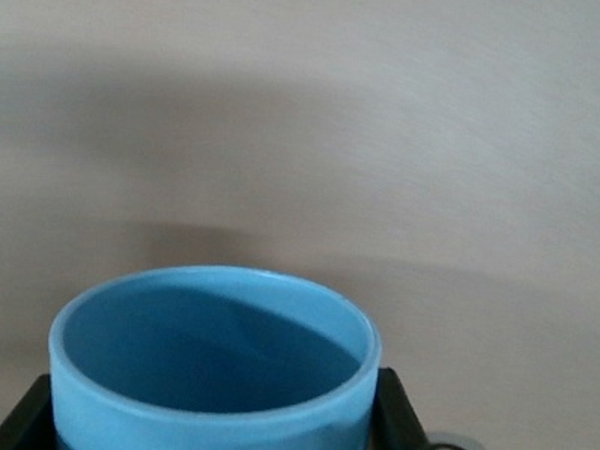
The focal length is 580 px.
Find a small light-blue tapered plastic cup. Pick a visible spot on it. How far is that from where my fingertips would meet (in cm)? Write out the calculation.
Where the fingertips would meet: pixel (218, 387), depth ≈ 16.4 cm
Small light-blue tapered plastic cup: pixel (214, 387), depth ≈ 17.9 cm
Forward = object depth − fingertip depth = 17.9 − 16.4 = 1.5 cm
Right of the fingertips ≈ -0.2 cm
Down from the fingertips ≈ 0.6 cm
Straight-line distance = √(forward² + right² + down²) = √(1.5² + (-0.2)² + 0.6²) = 1.6 cm
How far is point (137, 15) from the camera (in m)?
0.236
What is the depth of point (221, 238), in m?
0.243
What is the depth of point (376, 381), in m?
0.140
